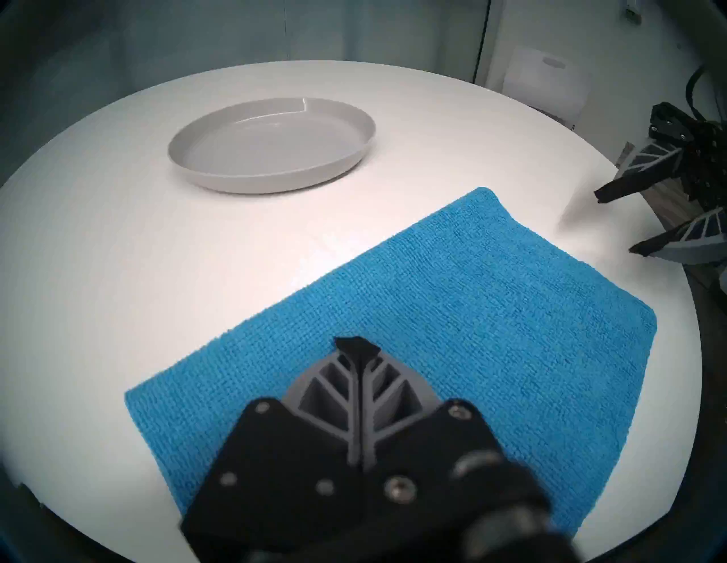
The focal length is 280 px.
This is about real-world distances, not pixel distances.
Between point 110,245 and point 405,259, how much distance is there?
19.3 centimetres

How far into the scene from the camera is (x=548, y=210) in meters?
0.20

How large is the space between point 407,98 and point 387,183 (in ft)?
0.84

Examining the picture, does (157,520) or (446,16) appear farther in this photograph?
(446,16)

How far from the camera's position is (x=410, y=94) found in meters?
0.40

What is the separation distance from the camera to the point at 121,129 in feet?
1.01

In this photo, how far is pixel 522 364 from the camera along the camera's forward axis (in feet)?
0.40

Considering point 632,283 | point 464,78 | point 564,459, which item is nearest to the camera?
point 564,459

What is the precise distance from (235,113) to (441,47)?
1.41m

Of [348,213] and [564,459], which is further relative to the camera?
[348,213]

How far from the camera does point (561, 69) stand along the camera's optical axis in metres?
1.13

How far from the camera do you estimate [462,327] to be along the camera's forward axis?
13.4 cm

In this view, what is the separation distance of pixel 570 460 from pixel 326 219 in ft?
0.59

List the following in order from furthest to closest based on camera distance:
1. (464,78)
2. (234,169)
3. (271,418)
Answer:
(464,78) → (234,169) → (271,418)

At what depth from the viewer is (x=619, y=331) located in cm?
13.6

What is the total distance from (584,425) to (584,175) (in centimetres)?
27.0

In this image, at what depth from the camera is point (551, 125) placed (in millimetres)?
359

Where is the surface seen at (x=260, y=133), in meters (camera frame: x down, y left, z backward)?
(-0.149, 0.103, -0.268)

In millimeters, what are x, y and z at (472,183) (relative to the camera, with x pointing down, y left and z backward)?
(-80, -93, -224)

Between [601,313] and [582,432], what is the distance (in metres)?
0.08

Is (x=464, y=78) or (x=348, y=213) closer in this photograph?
(x=348, y=213)

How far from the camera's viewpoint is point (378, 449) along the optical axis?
6.2cm

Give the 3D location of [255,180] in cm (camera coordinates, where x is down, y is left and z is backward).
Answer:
(-6.8, 7.3, -18.4)
